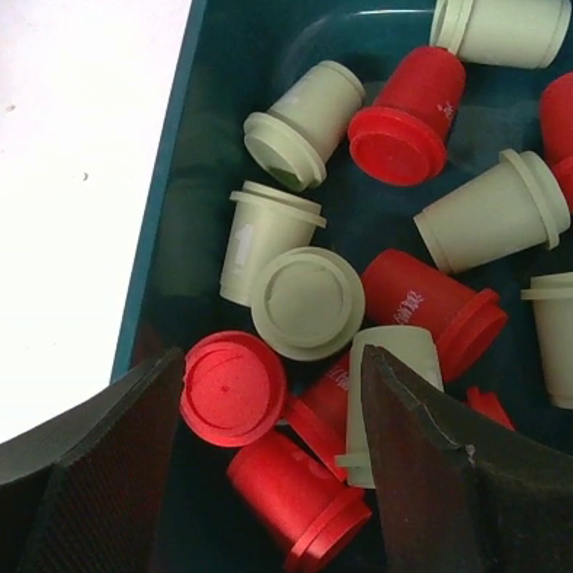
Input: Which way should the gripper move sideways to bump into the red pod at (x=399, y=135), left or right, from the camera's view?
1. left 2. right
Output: 2.
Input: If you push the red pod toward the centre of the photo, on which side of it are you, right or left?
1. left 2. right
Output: 2.
